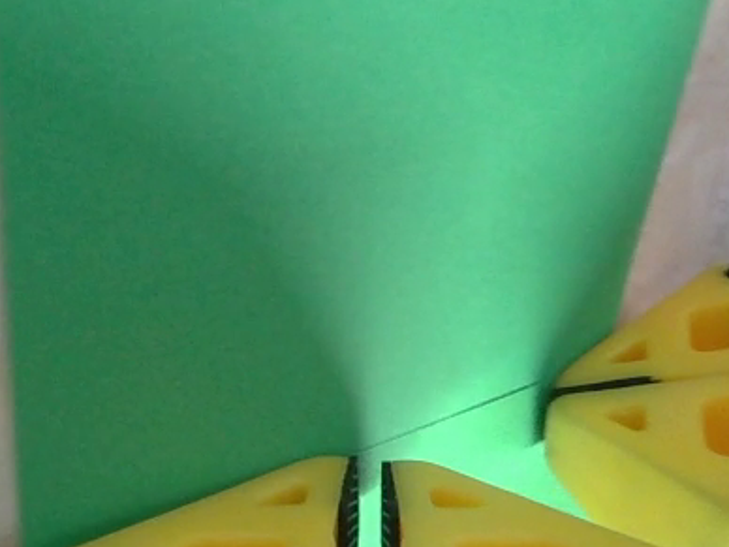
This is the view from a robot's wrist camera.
**Question:** How far away does point (x=109, y=414) sit from the point where this was shot?
Options: 4.6 inches | 2.8 inches
**Answer:** 2.8 inches

**Question:** Please report the distance between the lens and point (x=457, y=256).
Options: 0.4 inches | 1.7 inches | 0.8 inches | 3.7 inches
**Answer:** 3.7 inches

**Question:** Judging from the image, how far is point (x=457, y=256) from point (x=611, y=297)?
Options: 2.4 inches | 3.5 inches | 1.7 inches
**Answer:** 1.7 inches

**Question:** Tell me how far into the scene point (x=6, y=49) sits, measured from the camera.
Options: 1.2 inches | 2.1 inches
**Answer:** 2.1 inches

**Question:** How far are point (x=485, y=367) and point (x=6, y=49) from each other?
Options: 3.0 inches | 2.1 inches
**Answer:** 3.0 inches

**Question:** From point (x=303, y=87), how far is point (x=109, y=414)?
Options: 0.3 inches | 3.0 inches | 0.7 inches | 1.4 inches
**Answer:** 1.4 inches

